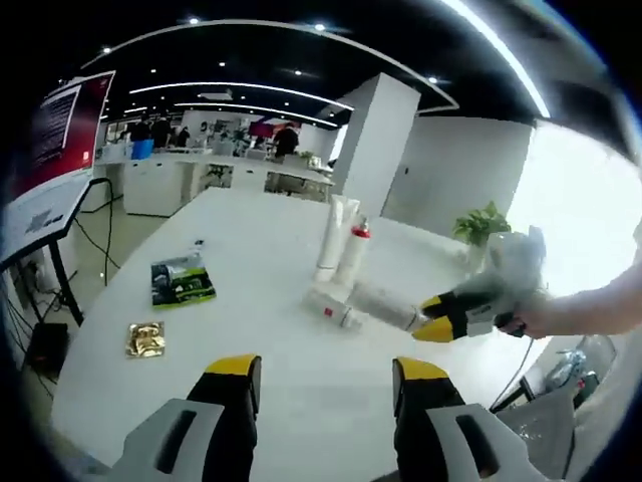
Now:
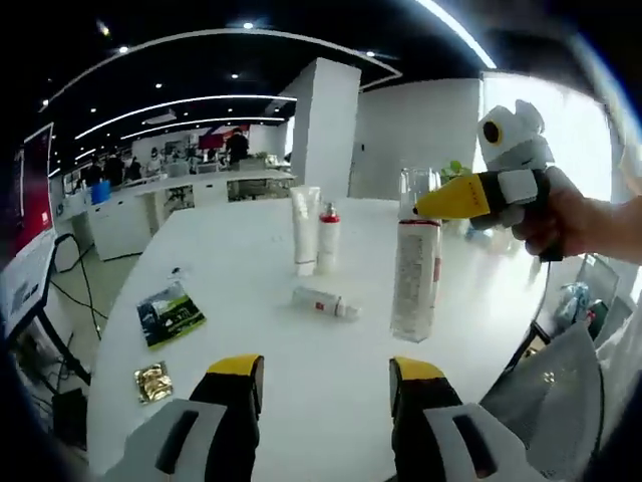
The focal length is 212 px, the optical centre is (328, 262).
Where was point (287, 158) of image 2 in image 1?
[330, 163]
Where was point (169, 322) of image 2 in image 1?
[179, 288]
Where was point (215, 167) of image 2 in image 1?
[261, 155]
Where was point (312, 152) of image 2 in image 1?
[356, 164]
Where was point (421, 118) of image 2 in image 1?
[469, 155]
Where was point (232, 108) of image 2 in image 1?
[288, 103]
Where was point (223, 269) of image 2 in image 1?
[245, 253]
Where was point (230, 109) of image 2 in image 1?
[286, 104]
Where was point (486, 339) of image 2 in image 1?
[478, 385]
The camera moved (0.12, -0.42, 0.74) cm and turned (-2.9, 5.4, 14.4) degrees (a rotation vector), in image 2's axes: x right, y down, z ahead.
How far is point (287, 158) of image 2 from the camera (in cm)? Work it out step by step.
In image 1: (330, 163)
Lens distortion: too large to triangulate
Depth: about 496.8 cm
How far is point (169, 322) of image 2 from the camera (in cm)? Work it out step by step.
In image 1: (179, 288)
Lens distortion: too large to triangulate
Depth: about 28.0 cm
